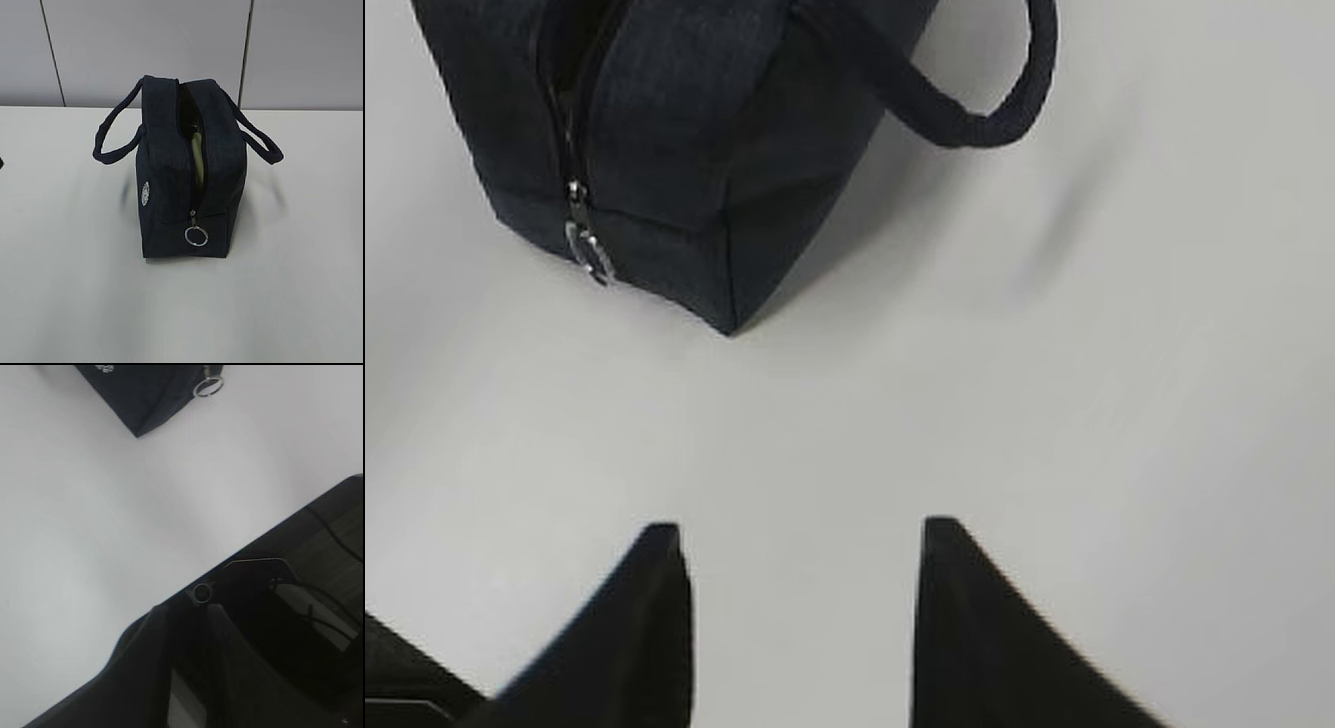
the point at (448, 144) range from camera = 48.9 cm
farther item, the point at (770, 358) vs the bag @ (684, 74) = the point at (770, 358)
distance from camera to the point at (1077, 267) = 47.7 cm
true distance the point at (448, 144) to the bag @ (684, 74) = 22.8 cm
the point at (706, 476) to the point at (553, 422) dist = 7.2 cm
